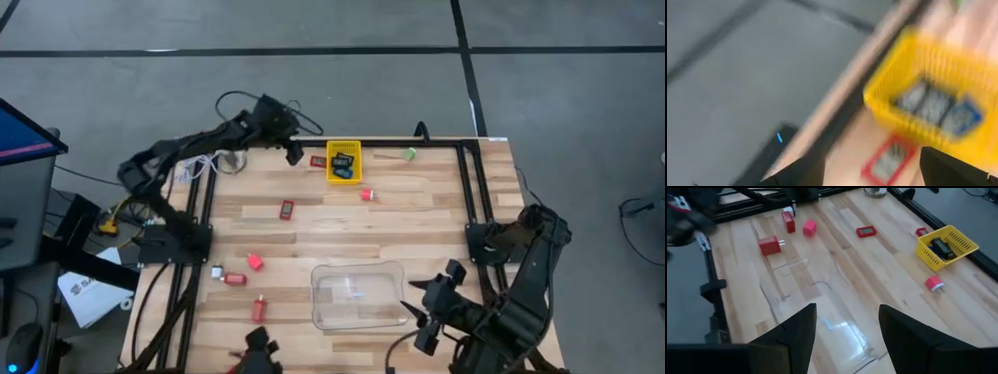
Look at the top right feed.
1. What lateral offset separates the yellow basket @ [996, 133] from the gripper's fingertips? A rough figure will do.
Right 0.15 m.
